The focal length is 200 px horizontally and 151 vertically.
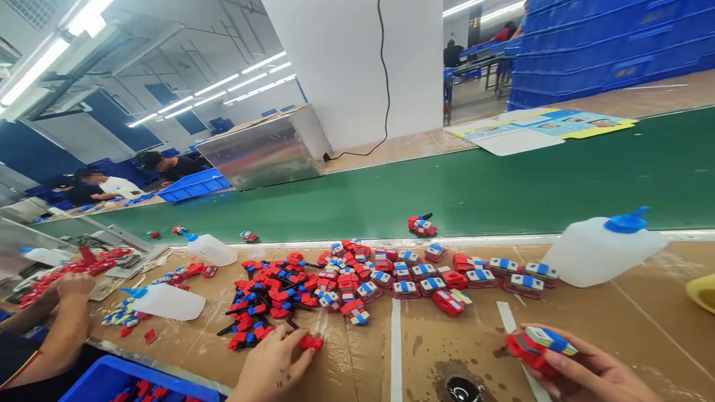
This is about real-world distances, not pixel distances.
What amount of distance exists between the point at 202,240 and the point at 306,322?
434 millimetres

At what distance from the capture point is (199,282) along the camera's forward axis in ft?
1.862

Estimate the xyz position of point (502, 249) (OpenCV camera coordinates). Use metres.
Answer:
(0.306, 0.141, 0.479)

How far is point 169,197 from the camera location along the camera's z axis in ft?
4.497

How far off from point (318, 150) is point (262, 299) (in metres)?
0.931

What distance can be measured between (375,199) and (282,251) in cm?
105.6

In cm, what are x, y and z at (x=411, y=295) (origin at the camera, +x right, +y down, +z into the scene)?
(10.3, 24.6, 40.1)

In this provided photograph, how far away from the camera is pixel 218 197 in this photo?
4.284ft

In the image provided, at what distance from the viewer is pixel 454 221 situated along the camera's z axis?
4.779ft

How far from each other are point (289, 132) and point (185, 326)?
3.237 feet

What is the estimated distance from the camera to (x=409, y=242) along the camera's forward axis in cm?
54.2

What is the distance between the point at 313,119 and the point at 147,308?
1200 mm

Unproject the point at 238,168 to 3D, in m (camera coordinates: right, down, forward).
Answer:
(-1.195, -0.430, 1.893)

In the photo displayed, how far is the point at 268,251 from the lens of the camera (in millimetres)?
622

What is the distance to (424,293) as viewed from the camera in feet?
1.306

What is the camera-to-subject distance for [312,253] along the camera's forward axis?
1.888ft

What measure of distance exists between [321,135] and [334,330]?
116.0 cm

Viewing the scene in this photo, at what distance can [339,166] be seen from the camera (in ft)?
3.919
